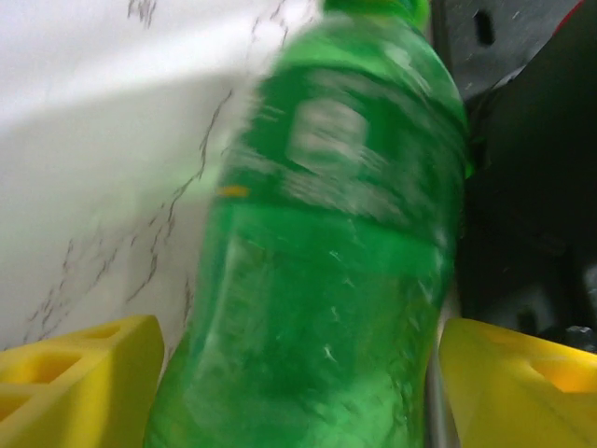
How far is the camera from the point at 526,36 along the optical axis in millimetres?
136

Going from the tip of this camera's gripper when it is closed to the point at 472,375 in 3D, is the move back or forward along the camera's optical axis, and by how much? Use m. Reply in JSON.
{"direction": "back", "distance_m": 0.017}

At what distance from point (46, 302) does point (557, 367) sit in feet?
0.471

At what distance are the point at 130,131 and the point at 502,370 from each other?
0.137m

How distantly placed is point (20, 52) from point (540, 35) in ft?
0.665

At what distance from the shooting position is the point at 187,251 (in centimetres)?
12.5

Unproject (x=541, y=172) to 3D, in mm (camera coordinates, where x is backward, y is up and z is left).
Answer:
(-95, 13, -64)

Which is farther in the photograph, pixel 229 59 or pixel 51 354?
pixel 229 59

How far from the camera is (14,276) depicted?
4.84 inches

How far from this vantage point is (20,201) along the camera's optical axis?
130mm

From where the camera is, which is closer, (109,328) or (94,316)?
(109,328)

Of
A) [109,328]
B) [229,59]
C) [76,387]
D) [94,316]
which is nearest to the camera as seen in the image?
[76,387]

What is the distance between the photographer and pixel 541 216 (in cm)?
10.4

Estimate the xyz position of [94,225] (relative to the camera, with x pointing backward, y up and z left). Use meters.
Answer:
(-0.127, -0.001, 0.071)

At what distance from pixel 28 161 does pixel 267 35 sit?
10.3 centimetres

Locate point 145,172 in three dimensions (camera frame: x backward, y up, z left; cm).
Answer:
(-13.2, 1.8, 5.5)

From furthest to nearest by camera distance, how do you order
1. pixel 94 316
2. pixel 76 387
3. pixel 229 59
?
pixel 229 59
pixel 94 316
pixel 76 387

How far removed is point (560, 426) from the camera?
0.053m

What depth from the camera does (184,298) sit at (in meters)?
0.121

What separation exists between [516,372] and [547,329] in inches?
2.26

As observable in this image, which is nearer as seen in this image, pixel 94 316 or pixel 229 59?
pixel 94 316

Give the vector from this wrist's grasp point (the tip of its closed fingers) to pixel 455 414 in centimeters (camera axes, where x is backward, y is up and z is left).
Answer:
(0.8, -1.7, -3.7)

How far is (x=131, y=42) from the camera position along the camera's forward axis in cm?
14.6

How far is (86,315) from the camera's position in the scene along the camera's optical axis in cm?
12.0

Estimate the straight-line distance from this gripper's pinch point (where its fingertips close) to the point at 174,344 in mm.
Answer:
47

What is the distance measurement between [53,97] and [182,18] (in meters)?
0.060

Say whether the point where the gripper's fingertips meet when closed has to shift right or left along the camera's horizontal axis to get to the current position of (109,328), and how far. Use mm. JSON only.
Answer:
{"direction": "left", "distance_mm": 44}
